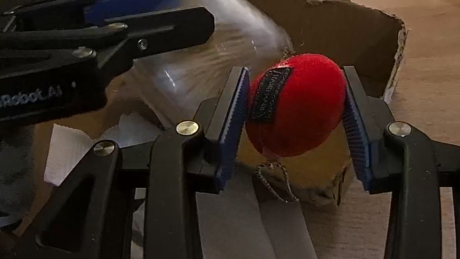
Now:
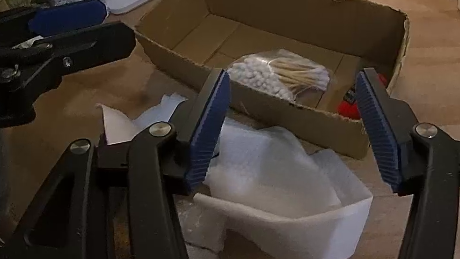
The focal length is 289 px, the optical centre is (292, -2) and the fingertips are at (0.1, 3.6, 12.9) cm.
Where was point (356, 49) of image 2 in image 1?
[342, 60]
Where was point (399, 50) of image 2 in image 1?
[393, 63]
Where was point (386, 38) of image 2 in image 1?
[376, 48]
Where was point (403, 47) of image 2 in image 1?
[396, 59]
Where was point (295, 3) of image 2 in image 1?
[266, 7]
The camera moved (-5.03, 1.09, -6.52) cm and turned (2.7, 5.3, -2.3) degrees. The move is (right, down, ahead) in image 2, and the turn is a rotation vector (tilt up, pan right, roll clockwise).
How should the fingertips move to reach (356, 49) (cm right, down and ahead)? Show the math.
In image 1: (342, 60)
Lens distortion: small
Corrected for the turn = (342, 60) rotated by (-2.7, -5.3, 2.3) degrees = (312, 75)
Shift in x = 312 - 356 = -44 px
Pixels from centre = 312 - 292 = 20 px
Depth = (focal length * move right - pixels from centre * move ahead) / shift = (289 * (-5.03) - 20 * (-6.52)) / (-44) = (-1453.67 - (-130.4)) / (-44) = -1323.27 / (-44) = 30.1 cm
Right of the camera: about 6.9 cm
Down from the camera: about 5.5 cm
From the fingertips = (right, down, depth) - fingertips = (6.9, 5.5, 30.1) - (0.1, 3.6, 12.9) = (6.8, 1.9, 17.2) cm
Would closing now pinch that exact spot? no
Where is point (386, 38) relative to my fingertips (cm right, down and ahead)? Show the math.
In image 1: (376, 48)
Lens distortion: small
Corrected for the turn = (376, 48) rotated by (-2.7, -5.3, 2.3) degrees = (346, 64)
Shift in x = 346 - 386 = -40 px
Pixels from centre = 346 - 292 = 54 px
Depth = (focal length * move right - pixels from centre * move ahead) / shift = (289 * (-5.03) - 54 * (-6.52)) / (-40) = (-1453.67 - (-352.08)) / (-40) = -1101.59 / (-40) = 27.5 cm
Right of the camera: about 9.4 cm
Down from the camera: about 4.0 cm
From the fingertips = (right, down, depth) - fingertips = (9.4, 4.0, 27.5) - (0.1, 3.6, 12.9) = (9.3, 0.4, 14.6) cm
Would closing now pinch that exact spot? no
